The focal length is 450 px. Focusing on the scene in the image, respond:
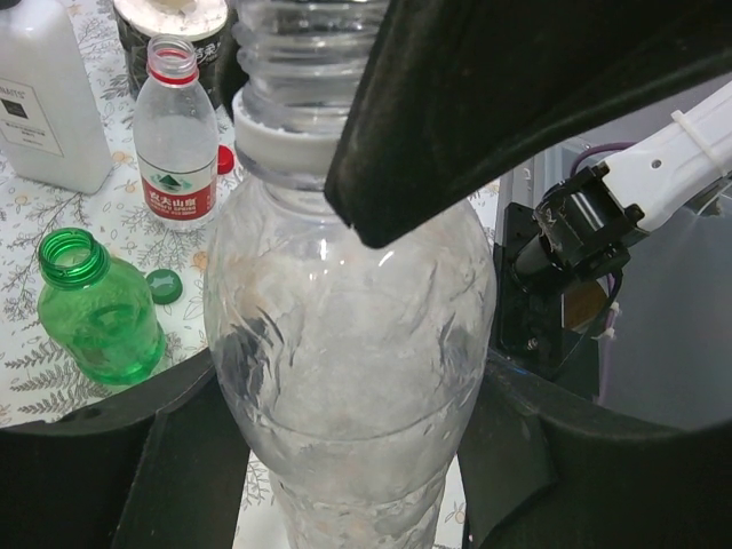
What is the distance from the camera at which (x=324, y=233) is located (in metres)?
0.07

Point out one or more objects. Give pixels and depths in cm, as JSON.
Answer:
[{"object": "red-labelled bottle", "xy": [177, 137], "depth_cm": 32.7}, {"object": "big bottle", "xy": [343, 343], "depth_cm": 6.9}]

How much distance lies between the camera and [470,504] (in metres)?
0.11

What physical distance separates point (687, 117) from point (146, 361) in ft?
1.44

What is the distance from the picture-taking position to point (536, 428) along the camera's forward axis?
72 mm

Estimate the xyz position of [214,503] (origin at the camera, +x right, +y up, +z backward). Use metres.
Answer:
(-0.032, -0.050, -0.100)

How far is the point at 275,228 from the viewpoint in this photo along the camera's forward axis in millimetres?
71

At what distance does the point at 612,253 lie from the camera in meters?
0.38

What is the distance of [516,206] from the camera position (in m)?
0.54

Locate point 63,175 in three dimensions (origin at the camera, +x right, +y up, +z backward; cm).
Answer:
(-26.1, 9.2, -39.5)

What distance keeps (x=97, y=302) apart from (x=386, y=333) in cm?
22.6

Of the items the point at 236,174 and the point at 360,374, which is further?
the point at 236,174

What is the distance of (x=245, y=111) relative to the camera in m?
0.07

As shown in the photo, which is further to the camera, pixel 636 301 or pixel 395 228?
pixel 636 301

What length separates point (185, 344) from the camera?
0.37 metres

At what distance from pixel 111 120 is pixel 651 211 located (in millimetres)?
515

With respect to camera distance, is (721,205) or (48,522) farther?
(721,205)
